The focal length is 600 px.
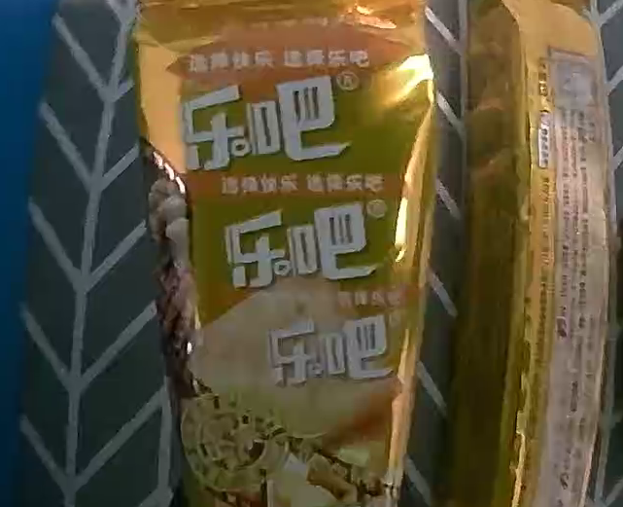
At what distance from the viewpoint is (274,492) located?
0.266 ft

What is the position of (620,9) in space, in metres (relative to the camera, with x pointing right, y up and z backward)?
(0.121, 0.100, -0.202)

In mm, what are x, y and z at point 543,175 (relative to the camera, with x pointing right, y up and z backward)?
(62, 22, -152)

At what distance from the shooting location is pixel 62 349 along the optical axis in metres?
0.159

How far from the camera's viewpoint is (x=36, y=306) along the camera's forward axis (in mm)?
160

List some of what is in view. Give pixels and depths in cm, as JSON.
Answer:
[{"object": "long gold snack pack", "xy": [301, 221], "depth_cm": 7.3}, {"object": "grey chevron cloth", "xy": [97, 260], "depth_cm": 16.4}]

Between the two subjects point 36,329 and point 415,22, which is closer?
point 415,22

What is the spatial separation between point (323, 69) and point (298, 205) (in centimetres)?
1.7

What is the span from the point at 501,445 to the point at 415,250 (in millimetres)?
86

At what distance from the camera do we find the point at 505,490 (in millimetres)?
137

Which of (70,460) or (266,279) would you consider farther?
(70,460)

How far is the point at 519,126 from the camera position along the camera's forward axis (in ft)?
0.511

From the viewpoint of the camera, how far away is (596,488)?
16.9 cm

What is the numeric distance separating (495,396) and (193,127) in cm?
10.9

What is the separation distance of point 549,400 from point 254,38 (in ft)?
0.380

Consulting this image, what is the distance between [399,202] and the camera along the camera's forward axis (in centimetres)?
7.4

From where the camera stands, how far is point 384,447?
0.081 meters
